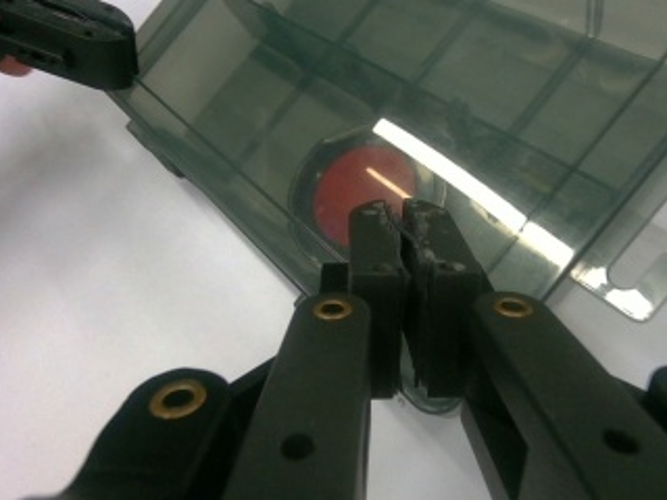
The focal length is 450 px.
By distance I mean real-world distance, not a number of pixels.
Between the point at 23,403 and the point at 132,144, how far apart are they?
0.14m

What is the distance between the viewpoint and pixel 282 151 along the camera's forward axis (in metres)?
0.20

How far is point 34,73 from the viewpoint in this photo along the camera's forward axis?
33.7cm

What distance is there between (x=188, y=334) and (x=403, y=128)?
0.400 ft

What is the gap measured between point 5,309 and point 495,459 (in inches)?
11.02

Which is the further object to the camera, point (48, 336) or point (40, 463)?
point (48, 336)

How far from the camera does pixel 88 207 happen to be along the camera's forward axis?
25.4 cm

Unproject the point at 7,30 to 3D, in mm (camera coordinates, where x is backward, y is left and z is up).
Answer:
(-163, 113, 76)

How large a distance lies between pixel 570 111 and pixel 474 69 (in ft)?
0.13

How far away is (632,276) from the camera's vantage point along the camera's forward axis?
97 millimetres

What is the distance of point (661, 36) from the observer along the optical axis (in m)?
0.14

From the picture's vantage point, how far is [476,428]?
7.5cm

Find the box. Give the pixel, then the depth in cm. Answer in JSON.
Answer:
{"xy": [503, 94], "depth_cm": 16.2}

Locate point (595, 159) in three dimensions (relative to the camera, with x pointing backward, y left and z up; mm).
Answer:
(-140, -84, 29)

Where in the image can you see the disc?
[363, 192]

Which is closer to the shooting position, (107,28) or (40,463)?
(107,28)

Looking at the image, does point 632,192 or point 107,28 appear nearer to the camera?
point 632,192

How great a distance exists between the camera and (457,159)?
6.12 inches

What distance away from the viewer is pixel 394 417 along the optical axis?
0.473 feet
